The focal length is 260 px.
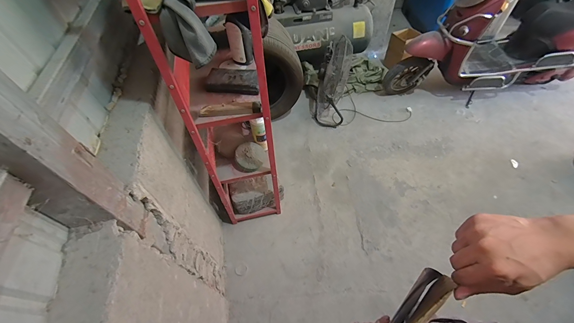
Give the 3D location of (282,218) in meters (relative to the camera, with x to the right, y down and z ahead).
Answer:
(-0.025, 0.334, 1.505)

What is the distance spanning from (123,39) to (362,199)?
143.7 centimetres

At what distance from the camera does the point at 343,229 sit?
1.462 metres

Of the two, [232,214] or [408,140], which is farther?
[408,140]

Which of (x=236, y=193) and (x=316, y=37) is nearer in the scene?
(x=236, y=193)

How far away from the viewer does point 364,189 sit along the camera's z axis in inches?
63.09

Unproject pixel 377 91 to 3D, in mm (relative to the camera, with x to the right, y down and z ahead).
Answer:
(774, -597, 2189)

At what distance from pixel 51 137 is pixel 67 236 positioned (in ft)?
0.818

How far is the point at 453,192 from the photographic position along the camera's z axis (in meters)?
1.572

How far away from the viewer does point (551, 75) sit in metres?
1.914

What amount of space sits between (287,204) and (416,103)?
135.7 centimetres

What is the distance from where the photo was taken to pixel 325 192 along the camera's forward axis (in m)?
1.622

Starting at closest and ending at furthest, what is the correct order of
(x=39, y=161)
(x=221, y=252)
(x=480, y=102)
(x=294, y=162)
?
(x=39, y=161) → (x=221, y=252) → (x=294, y=162) → (x=480, y=102)

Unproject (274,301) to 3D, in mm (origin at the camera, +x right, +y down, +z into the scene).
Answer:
(-59, 680, 1238)

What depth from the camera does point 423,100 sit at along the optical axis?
2.070 metres

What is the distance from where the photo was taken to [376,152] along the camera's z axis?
1779 mm

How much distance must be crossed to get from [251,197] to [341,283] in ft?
2.079

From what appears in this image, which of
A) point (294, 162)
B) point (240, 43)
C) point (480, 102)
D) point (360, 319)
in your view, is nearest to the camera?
point (240, 43)

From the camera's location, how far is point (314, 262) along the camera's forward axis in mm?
1351

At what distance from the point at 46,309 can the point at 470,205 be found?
1861mm

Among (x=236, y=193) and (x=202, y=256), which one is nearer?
(x=202, y=256)

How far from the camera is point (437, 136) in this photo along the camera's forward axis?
6.050 ft

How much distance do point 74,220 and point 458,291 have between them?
721 mm
